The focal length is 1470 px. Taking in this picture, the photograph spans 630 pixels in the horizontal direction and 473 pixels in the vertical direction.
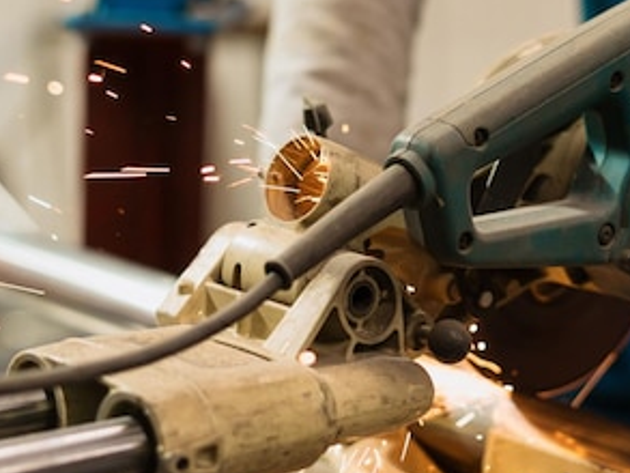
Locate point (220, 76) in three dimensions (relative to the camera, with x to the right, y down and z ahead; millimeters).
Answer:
(-277, -471, 4339)

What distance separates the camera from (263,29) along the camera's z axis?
13.4 ft

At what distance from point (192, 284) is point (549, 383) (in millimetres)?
438

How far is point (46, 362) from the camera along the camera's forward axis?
99 cm

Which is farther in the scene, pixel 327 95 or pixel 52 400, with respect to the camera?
pixel 327 95

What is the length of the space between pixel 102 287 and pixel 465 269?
92cm

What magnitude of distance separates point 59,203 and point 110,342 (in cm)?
373

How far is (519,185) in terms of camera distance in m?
1.25

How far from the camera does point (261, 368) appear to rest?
100cm

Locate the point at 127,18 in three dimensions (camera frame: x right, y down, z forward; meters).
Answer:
(-0.42, -0.49, 3.34)

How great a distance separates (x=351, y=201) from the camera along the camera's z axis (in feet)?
3.49

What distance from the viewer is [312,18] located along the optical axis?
1898 millimetres

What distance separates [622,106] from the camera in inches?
46.6

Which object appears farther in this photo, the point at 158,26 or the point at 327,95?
the point at 158,26

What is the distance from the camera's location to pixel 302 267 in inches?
40.3

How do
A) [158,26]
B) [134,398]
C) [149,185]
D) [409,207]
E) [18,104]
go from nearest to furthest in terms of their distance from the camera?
[134,398] < [409,207] < [158,26] < [149,185] < [18,104]

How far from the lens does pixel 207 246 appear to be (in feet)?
3.99

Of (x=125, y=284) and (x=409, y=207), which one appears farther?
(x=125, y=284)

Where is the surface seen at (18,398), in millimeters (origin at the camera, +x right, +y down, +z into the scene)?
(-196, 108, 991)

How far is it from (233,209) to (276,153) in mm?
2790

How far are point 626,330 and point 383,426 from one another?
0.52 m

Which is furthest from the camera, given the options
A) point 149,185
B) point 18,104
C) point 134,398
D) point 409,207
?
point 18,104

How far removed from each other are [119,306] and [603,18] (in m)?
0.98
